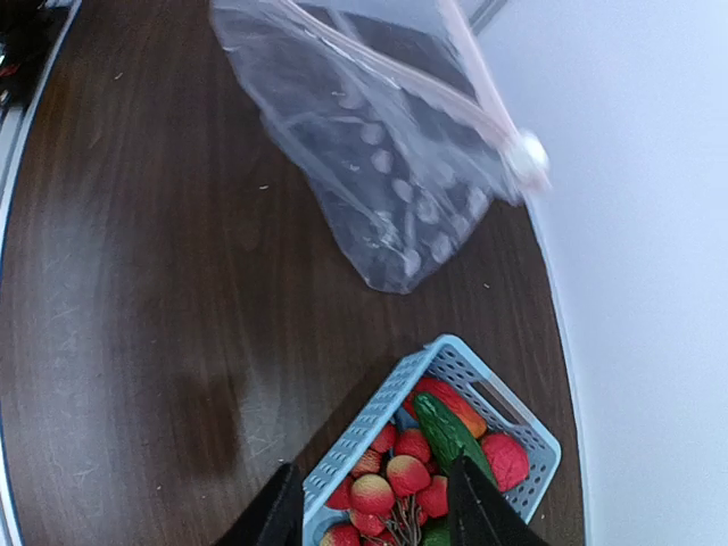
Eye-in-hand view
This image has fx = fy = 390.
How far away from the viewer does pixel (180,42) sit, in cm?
41.5 cm.

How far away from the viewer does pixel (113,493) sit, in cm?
25.0 cm.

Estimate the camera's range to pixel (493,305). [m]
0.491 m.

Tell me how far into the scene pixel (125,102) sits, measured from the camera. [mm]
361 mm.

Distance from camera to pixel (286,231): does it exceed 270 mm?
Yes.

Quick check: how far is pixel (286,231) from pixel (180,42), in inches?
12.4 in.

